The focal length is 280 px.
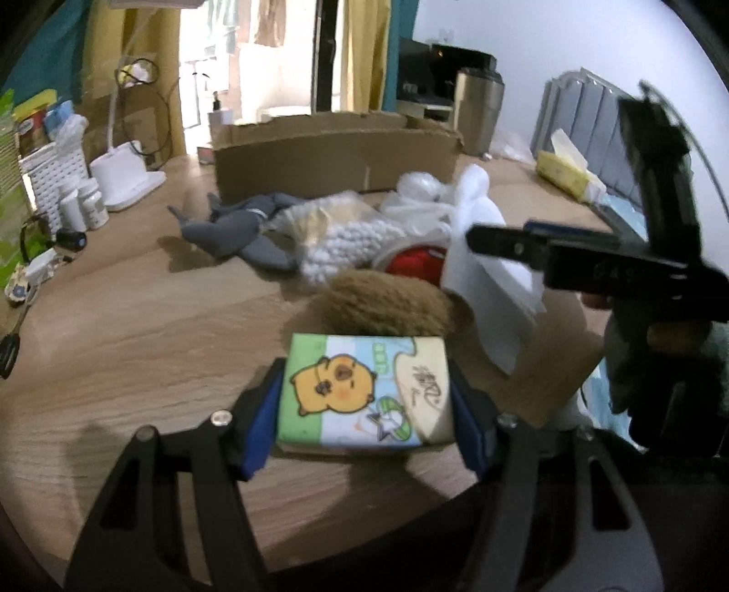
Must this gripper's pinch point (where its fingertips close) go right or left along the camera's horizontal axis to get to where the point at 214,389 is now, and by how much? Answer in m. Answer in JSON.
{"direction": "left", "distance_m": 0.076}

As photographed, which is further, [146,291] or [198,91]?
[198,91]

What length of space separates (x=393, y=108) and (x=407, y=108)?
12.8 centimetres

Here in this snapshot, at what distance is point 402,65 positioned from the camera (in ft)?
3.988

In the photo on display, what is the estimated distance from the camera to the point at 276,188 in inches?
9.44

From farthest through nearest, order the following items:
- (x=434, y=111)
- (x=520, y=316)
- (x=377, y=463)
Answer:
(x=434, y=111), (x=520, y=316), (x=377, y=463)

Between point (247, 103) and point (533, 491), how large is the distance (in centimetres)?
274.8

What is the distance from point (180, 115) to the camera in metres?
0.400

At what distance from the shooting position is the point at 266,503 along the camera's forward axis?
0.088 m

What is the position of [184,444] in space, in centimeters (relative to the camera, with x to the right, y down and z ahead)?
(-5.3, 4.5, 6.2)

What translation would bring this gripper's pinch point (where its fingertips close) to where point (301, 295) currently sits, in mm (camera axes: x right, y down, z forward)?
(-38, -34, 43)

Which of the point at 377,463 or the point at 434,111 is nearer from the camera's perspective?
the point at 377,463

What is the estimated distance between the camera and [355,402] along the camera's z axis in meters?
0.091

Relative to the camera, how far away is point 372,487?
0.099 meters

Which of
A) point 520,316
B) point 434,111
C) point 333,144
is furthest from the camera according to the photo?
point 434,111

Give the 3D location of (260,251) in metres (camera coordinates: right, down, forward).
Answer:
(-0.074, -0.031, 0.191)

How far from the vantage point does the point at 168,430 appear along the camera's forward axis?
0.335 feet

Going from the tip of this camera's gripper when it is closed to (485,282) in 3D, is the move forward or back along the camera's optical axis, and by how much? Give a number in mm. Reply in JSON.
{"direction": "forward", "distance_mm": 22}

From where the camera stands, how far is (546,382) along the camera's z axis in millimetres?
137

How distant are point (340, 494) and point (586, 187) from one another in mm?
509

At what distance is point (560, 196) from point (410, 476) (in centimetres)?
46.7

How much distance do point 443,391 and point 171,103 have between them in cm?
65.0

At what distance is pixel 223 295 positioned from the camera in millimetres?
169

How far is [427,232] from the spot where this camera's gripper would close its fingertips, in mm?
82

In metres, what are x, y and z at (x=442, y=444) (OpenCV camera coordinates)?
(0.028, 0.052, 0.085)

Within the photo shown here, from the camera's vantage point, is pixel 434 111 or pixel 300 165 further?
pixel 434 111

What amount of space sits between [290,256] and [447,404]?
0.445ft
